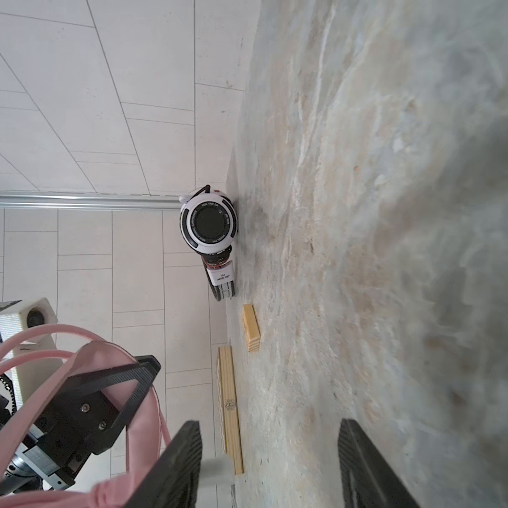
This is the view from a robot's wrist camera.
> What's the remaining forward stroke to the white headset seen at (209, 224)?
40.5 cm
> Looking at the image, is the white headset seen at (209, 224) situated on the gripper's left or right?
left
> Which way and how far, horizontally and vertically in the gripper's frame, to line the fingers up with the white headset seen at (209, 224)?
9.4 cm left / 6.1 cm down
